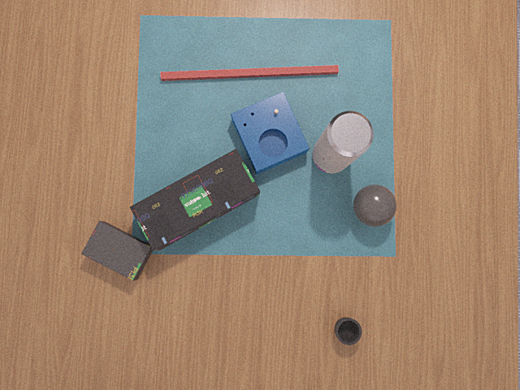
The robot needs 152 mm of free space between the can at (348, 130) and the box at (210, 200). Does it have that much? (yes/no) No.
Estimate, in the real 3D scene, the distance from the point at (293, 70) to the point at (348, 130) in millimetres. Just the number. 177
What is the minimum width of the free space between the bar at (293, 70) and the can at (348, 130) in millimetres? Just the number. 90
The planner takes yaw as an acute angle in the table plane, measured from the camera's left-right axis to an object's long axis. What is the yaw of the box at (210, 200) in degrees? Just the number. 29
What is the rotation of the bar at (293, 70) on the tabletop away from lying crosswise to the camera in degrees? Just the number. 3
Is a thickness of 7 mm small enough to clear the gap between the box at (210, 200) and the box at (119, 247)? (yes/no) No.
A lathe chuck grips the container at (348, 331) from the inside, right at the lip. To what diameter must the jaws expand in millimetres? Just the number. 28
